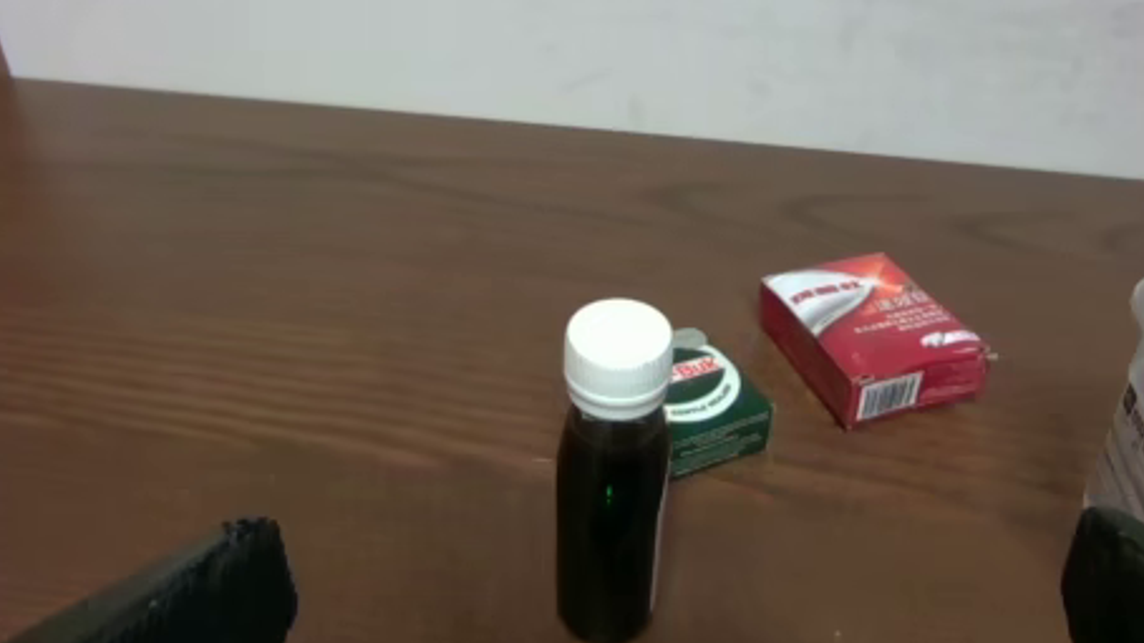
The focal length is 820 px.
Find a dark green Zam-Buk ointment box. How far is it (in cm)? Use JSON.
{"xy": [716, 409], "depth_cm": 32.3}
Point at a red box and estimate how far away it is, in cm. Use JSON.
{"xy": [885, 351], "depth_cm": 35.2}
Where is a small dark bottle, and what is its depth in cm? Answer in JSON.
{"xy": [616, 341], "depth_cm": 21.5}
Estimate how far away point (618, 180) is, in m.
0.550
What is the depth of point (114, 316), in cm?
39.0
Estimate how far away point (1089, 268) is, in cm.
48.9
